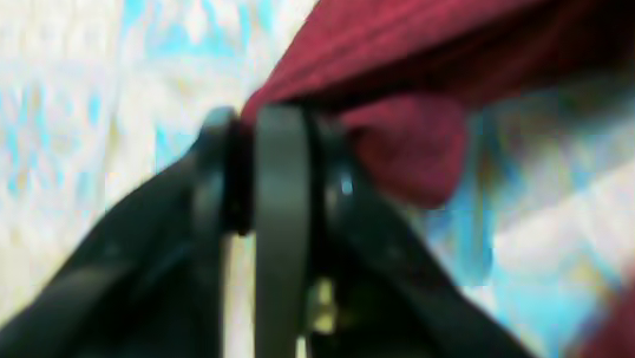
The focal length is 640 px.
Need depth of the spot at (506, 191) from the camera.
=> 26.3 centimetres
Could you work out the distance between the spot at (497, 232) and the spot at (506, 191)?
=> 1.7 centimetres
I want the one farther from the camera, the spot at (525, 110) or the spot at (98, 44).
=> the spot at (98, 44)
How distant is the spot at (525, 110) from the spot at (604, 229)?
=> 5.5 centimetres
